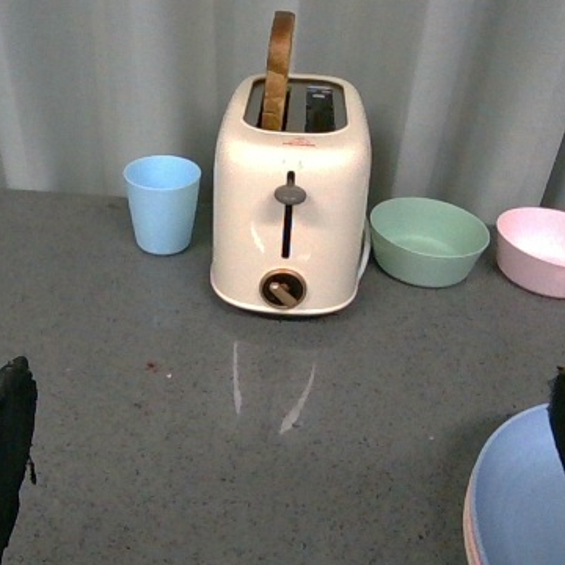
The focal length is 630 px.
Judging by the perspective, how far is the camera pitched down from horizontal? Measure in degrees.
33
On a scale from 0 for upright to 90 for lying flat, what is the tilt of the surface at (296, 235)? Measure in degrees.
3
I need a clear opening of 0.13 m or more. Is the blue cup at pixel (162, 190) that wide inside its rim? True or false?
False
